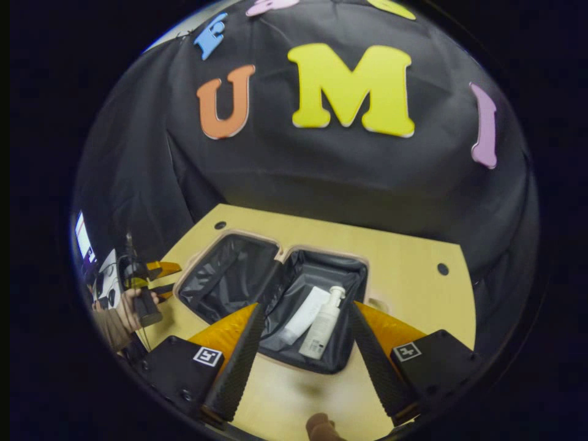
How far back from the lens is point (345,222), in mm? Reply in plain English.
From the lens, point (345,222) is about 726 millimeters away.
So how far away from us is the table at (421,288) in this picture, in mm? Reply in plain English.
The camera sees the table at (421,288) at a depth of 428 millimeters.
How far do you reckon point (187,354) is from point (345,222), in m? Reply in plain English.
Straight-line distance, point (187,354) to point (345,222): 0.711 meters.
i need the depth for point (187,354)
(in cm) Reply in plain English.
The z-distance from the camera to point (187,354) is 5.9 centimeters.
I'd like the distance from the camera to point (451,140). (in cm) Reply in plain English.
The z-distance from the camera to point (451,140) is 40.8 centimeters.
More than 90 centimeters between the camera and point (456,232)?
No.
